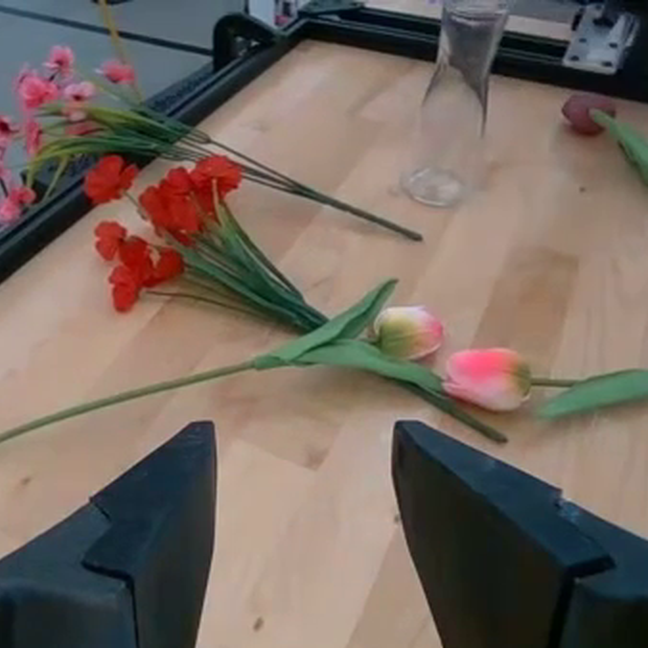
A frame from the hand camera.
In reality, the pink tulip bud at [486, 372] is 3.1 centimeters wide.
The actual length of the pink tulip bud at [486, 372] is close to 4.5 centimeters.
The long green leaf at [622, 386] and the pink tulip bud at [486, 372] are 8.5 centimeters apart.
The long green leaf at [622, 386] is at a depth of 34.7 centimeters.
